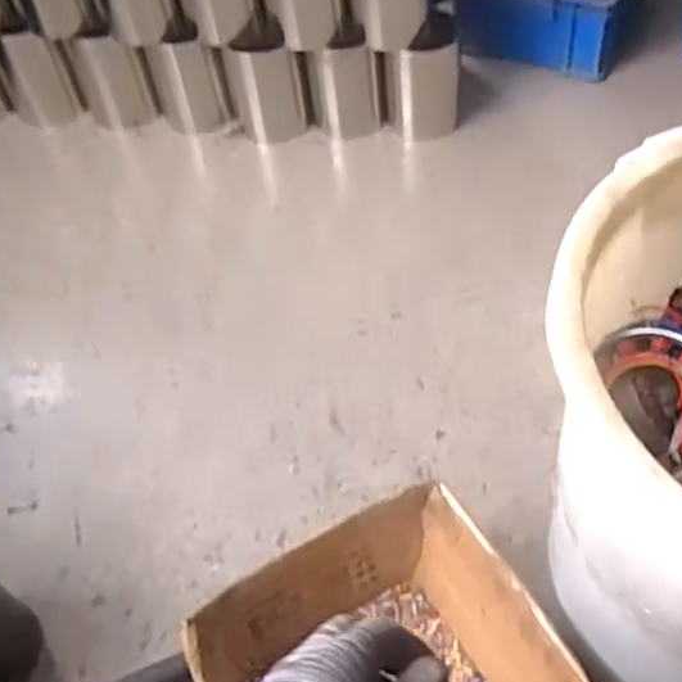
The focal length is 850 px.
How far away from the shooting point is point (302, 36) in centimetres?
130.8

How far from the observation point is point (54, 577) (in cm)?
97.0

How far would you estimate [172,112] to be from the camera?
143.9 centimetres

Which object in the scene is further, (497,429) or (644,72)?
(644,72)

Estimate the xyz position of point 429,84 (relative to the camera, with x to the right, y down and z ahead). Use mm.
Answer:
(147, -397, 1351)

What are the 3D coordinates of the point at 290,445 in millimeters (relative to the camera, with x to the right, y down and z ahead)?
(-55, 130, 1053)

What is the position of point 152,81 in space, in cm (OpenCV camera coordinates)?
(-27.5, -39.2, 140.2)

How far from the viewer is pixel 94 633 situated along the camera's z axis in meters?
0.926

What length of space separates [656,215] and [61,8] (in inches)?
39.42

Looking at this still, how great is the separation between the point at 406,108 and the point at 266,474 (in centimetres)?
65.7

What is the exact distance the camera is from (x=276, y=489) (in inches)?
40.08

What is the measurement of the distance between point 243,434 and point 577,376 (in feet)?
2.035

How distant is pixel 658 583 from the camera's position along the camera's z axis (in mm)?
545

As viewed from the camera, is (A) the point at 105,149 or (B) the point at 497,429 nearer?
(B) the point at 497,429

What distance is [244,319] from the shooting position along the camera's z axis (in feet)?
3.911

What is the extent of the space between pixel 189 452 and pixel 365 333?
27.2 centimetres

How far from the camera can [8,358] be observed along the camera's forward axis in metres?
1.172

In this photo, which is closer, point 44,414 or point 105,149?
point 44,414

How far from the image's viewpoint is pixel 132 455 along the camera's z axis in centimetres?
106.8

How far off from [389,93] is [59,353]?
62.6 centimetres

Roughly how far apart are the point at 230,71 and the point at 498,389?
661mm
